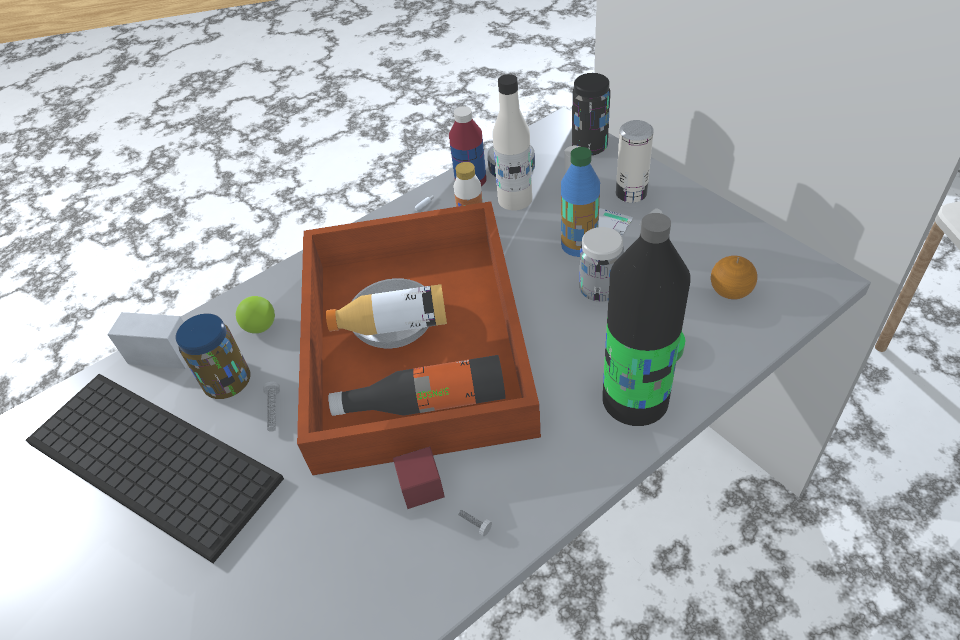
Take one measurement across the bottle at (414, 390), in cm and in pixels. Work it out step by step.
Physical size ≈ 23.2 cm
Edge pixels: (329, 404), (502, 376)
Size in the image = √((502 − 329)² + (404 − 376)²) = 175 px
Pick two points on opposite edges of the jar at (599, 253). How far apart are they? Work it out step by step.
Physical size ≈ 10.8 cm
Edge pixels: (585, 296), (608, 228)
Size in the image = √((608 − 585)² + (296 − 228)²) = 72 px
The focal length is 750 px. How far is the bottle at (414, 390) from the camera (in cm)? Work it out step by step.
Depth = focal length × physical size / size in the image = 750 × 23.2 / 175 = 99.4 cm
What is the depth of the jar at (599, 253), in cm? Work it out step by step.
Depth = focal length × physical size / size in the image = 750 × 10.8 / 72 = 112.5 cm
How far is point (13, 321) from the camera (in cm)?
229.8
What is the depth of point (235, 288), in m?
1.22
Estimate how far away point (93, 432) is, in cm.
102.4
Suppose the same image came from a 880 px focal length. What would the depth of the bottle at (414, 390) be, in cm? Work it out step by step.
Depth = focal length × physical size / size in the image = 880 × 23.2 / 175 = 116.7 cm
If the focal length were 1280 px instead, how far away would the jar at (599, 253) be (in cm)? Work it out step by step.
Depth = focal length × physical size / size in the image = 1280 × 10.8 / 72 = 192.0 cm
